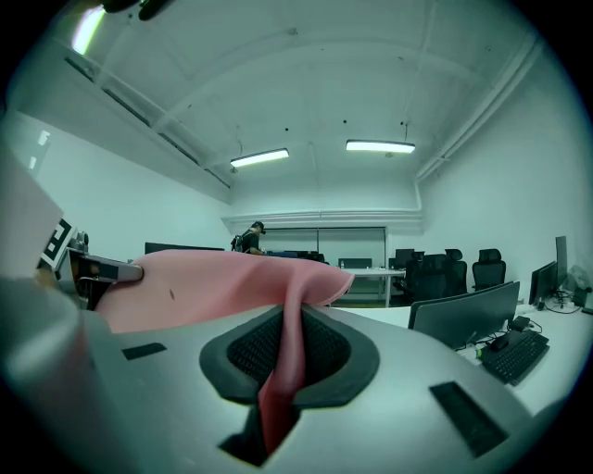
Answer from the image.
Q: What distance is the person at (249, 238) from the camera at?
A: Roughly 2.34 metres from the viewpoint.
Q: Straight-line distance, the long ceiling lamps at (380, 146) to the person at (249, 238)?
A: approx 2.65 metres
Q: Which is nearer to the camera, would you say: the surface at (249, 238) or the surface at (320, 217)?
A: The surface at (249, 238) is closer to the camera.
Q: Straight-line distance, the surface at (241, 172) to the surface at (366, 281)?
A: 4.47 metres or so.
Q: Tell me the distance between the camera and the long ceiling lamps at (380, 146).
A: It's about 1.83 metres away.
